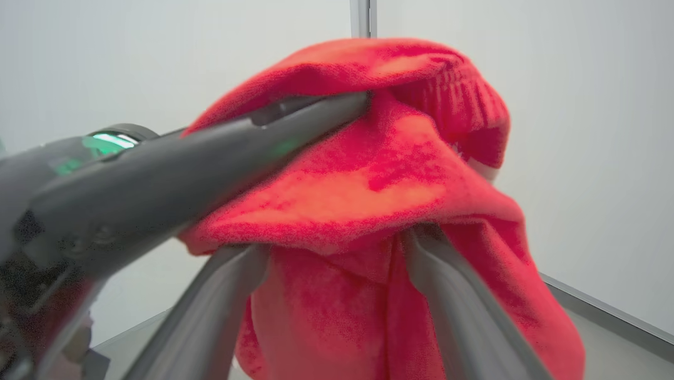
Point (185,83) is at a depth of 0.57 m.
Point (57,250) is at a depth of 0.08 m.
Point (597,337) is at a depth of 0.65 m.
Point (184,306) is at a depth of 0.07 m.
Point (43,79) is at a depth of 0.44 m.
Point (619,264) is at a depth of 0.59 m.
